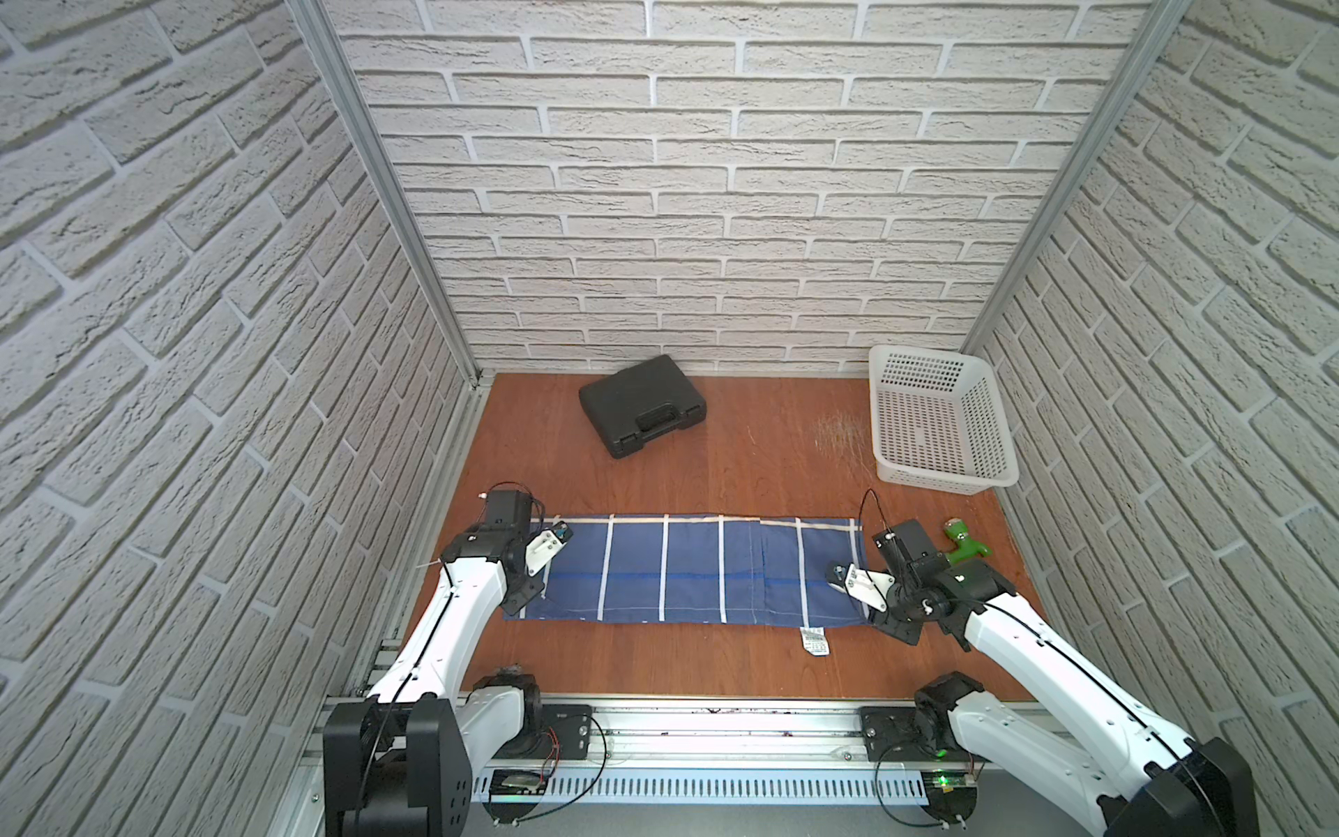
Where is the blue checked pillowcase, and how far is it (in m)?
(681, 568), 0.922 m
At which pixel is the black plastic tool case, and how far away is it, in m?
(639, 402), 1.132 m
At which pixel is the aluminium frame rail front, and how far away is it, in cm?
(588, 740), 74.6 cm
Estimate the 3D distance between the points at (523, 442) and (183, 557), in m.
0.598
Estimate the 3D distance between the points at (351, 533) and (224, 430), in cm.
29.5
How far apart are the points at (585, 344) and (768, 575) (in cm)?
67.4
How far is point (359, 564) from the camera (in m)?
0.855
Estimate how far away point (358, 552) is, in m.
0.846
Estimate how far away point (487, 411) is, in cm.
116.8
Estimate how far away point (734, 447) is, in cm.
110.7
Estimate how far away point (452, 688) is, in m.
0.458
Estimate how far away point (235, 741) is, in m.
0.621
